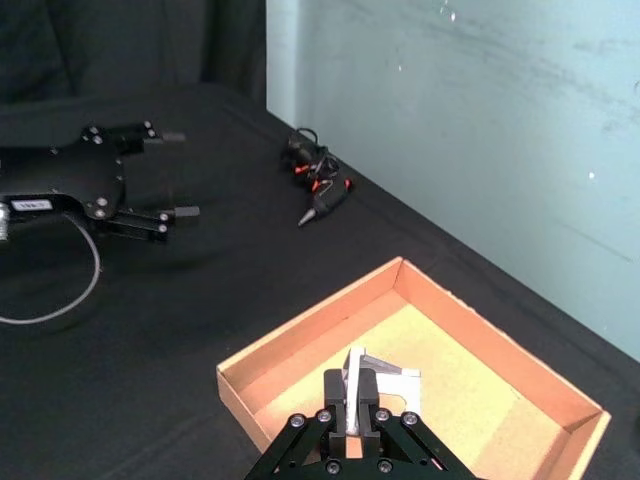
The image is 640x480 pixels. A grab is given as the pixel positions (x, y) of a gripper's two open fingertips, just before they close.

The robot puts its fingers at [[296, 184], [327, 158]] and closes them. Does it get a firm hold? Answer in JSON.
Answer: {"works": true}

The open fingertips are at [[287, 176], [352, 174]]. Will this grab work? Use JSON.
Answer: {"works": true}

